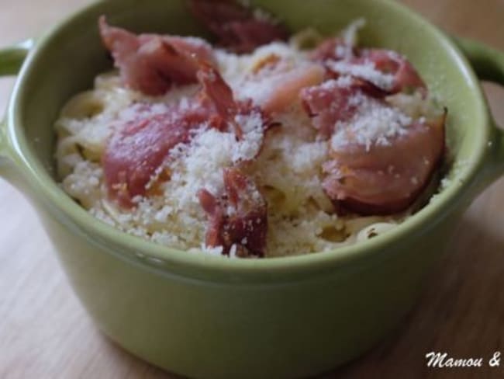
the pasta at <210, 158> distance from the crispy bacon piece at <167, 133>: 1.8 cm
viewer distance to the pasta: 29.6 cm
